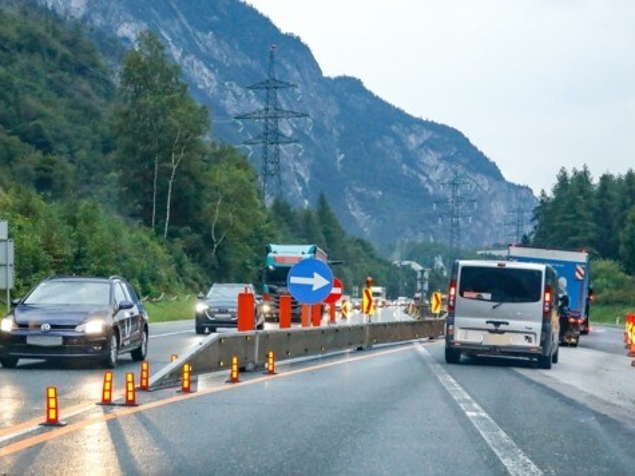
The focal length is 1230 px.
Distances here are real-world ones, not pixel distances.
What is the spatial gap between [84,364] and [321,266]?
476cm

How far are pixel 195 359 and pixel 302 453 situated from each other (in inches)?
295

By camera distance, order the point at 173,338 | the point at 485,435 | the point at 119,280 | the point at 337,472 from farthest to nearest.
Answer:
the point at 173,338, the point at 119,280, the point at 485,435, the point at 337,472

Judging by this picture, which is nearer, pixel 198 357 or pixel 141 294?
pixel 198 357

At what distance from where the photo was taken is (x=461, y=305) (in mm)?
23748

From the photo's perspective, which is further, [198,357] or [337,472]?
[198,357]

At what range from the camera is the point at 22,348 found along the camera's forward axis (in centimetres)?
1876

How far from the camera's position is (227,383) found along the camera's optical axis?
16855 mm

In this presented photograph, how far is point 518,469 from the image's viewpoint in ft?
29.2

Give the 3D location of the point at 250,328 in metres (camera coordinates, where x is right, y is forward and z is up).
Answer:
(-1.08, 19.74, -1.45)

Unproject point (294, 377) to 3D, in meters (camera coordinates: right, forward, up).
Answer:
(-0.34, 18.49, -2.11)

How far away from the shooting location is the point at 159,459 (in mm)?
9180

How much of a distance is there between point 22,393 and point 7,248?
2022cm

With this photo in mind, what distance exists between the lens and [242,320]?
64.8 ft

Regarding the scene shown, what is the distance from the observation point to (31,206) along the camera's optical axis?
5569cm

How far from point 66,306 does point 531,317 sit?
8.94 metres

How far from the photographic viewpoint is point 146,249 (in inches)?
3112

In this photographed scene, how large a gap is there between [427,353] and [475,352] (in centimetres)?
463

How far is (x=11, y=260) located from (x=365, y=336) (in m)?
10.6

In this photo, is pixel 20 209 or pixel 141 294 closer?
pixel 20 209

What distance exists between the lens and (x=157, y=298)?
220 feet

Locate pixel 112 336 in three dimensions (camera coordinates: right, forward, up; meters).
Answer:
(-3.22, 19.38, -1.55)

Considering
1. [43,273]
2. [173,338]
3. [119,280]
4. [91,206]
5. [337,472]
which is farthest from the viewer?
[91,206]
